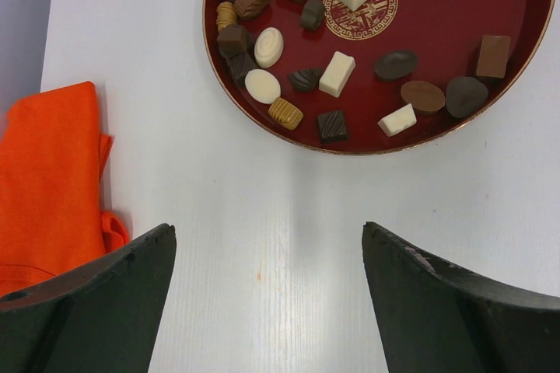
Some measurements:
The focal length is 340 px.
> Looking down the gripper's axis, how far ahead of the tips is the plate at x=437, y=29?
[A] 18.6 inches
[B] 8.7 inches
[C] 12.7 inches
B
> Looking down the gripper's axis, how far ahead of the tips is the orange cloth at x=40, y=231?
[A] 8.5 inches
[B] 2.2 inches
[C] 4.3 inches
C
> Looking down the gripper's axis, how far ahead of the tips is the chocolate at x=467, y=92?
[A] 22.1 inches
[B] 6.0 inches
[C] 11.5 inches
B
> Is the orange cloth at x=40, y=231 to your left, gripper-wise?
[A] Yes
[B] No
A
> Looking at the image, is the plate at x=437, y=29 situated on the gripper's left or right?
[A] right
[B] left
A
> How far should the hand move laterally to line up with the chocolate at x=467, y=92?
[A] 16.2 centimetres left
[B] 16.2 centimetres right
B
